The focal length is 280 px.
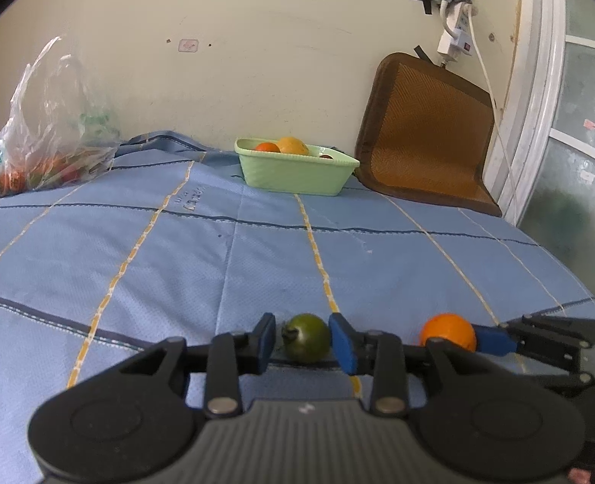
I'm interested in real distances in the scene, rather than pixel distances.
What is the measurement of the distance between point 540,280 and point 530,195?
0.367 meters

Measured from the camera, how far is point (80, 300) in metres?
0.147

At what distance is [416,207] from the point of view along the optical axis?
1.370ft

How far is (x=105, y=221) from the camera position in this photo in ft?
0.767

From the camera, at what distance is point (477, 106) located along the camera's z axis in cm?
50.3

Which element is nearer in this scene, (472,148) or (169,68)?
(169,68)

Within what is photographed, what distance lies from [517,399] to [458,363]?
1.15 inches

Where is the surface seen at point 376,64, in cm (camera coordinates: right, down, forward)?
(14.8, -34.4, 45.5)

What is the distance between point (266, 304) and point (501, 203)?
0.725 m

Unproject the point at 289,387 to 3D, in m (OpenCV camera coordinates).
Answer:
(-0.005, 0.074, 0.131)

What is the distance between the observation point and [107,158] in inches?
14.69

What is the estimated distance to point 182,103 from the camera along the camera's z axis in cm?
43.2

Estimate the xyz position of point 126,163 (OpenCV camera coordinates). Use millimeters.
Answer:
(-279, -130, 390)

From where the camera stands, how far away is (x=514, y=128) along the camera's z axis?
1.730 ft

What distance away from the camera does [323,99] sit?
18.88 inches

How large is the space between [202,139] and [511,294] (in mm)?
528

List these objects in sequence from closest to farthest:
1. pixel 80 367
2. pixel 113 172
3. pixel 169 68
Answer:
pixel 80 367 < pixel 113 172 < pixel 169 68

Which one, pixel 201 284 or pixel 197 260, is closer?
pixel 201 284

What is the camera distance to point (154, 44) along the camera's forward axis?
357 mm

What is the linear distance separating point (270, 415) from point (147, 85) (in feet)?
1.759

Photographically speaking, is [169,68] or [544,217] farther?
[544,217]

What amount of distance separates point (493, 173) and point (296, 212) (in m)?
0.615

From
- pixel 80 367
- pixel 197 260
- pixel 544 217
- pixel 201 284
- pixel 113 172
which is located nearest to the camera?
pixel 80 367
